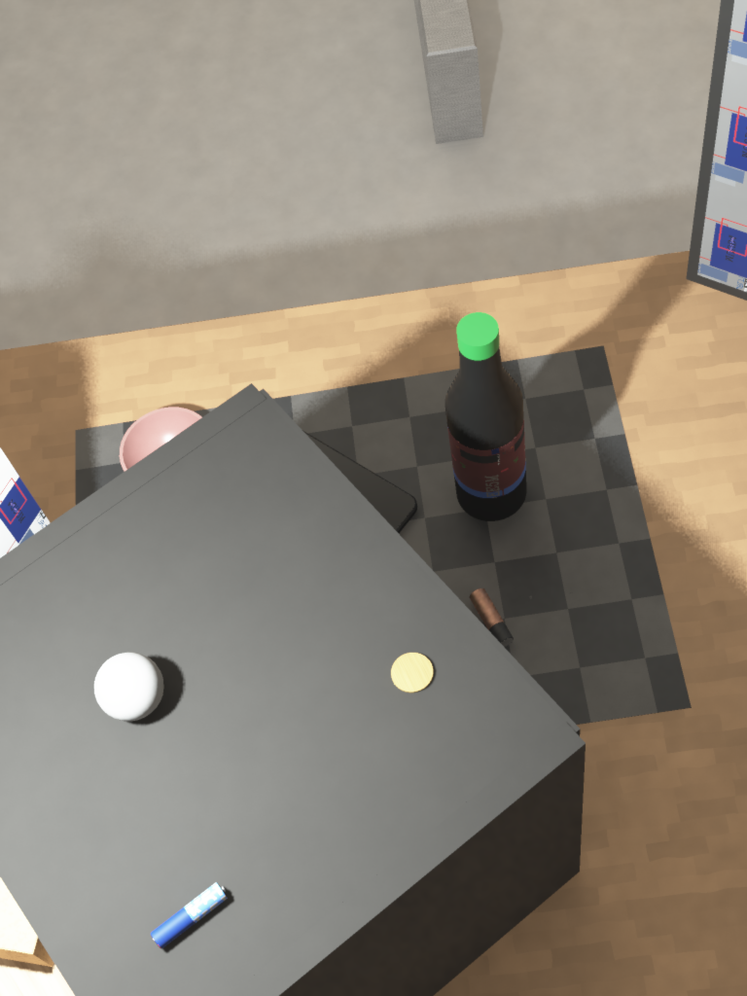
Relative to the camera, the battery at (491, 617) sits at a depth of 111.5 centimetres.
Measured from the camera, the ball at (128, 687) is 79.1 centimetres away.
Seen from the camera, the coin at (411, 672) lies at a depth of 81.4 centimetres.
